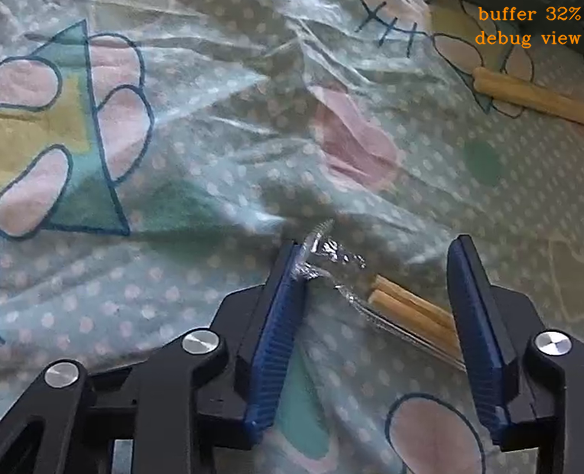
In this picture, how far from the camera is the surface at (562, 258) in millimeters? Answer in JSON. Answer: {"value_mm": 152}
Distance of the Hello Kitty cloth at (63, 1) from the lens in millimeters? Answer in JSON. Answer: {"value_mm": 124}
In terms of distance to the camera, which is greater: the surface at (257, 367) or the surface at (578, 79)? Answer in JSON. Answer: {"value": "surface at (578, 79)"}
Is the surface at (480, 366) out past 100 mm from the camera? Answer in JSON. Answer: {"value": false}
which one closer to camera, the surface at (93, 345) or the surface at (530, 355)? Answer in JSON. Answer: {"value": "surface at (530, 355)"}
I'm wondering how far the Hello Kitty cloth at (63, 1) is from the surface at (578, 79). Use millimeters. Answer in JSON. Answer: {"value_mm": 231}
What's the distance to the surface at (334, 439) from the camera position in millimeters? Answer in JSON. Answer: {"value_mm": 109}
